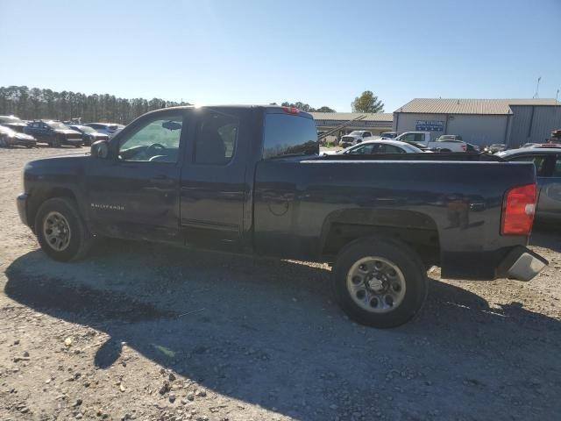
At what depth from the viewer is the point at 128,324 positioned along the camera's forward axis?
11.7ft

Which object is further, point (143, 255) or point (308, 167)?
point (143, 255)

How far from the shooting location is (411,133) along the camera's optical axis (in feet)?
86.8

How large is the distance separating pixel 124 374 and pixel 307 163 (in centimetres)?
225

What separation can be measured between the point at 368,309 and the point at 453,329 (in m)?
0.81

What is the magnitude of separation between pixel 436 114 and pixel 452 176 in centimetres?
4811

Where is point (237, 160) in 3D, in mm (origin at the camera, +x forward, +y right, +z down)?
(3910, -428, -489)

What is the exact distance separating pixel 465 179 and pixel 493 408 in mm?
1643

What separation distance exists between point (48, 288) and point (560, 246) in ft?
24.5

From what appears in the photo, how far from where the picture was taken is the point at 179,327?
3.54 m

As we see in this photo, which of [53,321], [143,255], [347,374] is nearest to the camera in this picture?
[347,374]

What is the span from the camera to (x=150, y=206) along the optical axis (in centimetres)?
432

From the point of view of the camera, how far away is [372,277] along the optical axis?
356 cm

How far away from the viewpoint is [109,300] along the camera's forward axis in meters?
4.05

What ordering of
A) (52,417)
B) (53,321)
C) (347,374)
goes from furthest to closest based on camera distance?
(53,321), (347,374), (52,417)

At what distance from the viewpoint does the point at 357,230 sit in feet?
12.0

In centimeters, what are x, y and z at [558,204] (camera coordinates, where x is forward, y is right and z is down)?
(690, 485, -10)

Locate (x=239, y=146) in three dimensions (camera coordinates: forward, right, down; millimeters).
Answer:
(3939, -405, -641)

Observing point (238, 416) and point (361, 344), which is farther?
point (361, 344)

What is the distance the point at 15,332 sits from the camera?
3375 mm

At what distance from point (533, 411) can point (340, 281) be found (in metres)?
1.66

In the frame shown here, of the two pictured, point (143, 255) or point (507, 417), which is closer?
point (507, 417)

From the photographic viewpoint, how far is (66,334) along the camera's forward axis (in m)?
3.37
